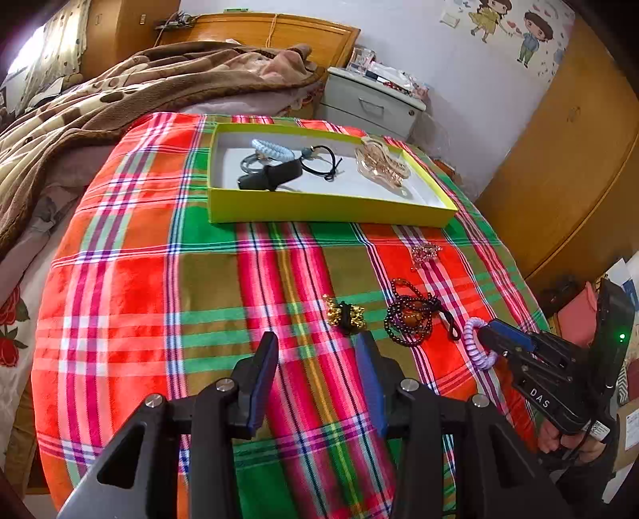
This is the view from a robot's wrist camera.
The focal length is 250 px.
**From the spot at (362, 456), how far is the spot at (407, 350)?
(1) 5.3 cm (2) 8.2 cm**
2

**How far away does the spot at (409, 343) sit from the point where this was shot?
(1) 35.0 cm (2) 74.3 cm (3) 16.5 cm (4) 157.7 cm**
3

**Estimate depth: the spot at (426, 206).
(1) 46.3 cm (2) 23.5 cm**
2

